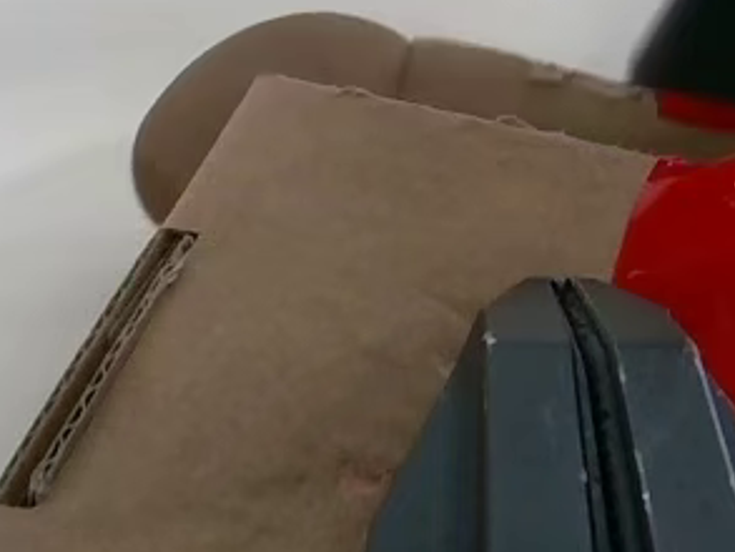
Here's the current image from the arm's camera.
Input: Check: the spot at pixel (427, 307) nearer than 200 mm to camera? (yes/no)
Output: Yes
Input: Depth of the spot at pixel (716, 257) from the viewer? Measure in millimetres.
Output: Close to 103 mm.
Input: Depth to the spot at pixel (282, 465), please. Measure in millimetres.
Output: The camera is 94 mm from the spot at pixel (282, 465).
Input: How far does the spot at pixel (141, 523) lie from the point of view of this shot? Measure in millimetres.
Output: Close to 92 mm.
Input: Along the viewing direction, how far away is the spot at pixel (708, 282)? Measure in millimetres.
Output: Looks like 101 mm.
Input: need distance the spot at pixel (141, 523) to the spot at pixel (716, 257)
Measure in millimetres.
Output: It's about 63 mm.
